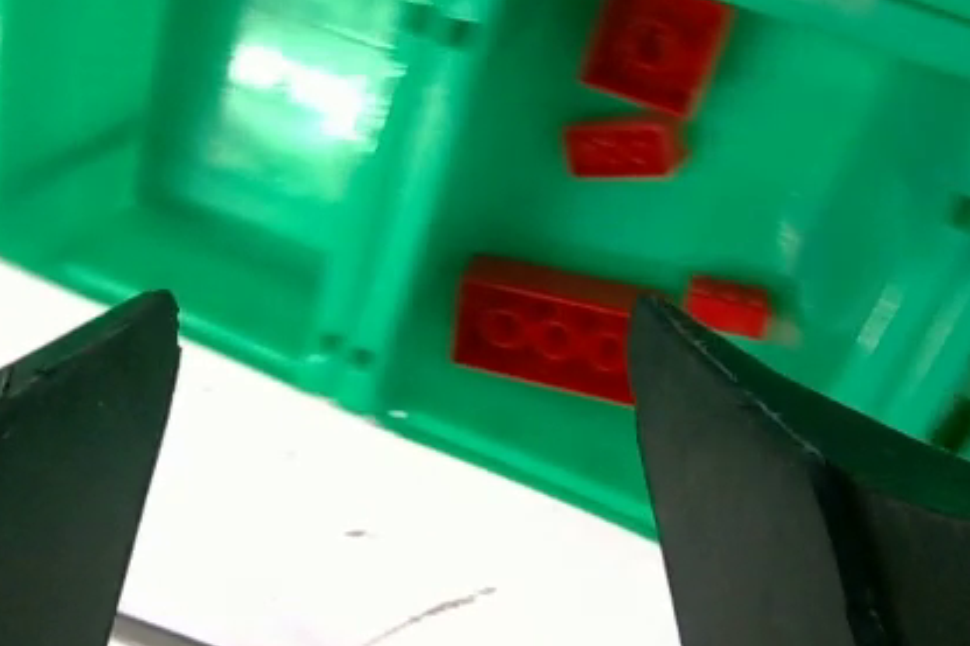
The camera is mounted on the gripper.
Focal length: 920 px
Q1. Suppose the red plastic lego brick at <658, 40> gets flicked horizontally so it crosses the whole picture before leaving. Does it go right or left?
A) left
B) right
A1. A

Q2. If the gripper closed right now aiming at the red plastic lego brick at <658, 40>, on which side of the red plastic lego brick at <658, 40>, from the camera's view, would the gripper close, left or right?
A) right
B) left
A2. B

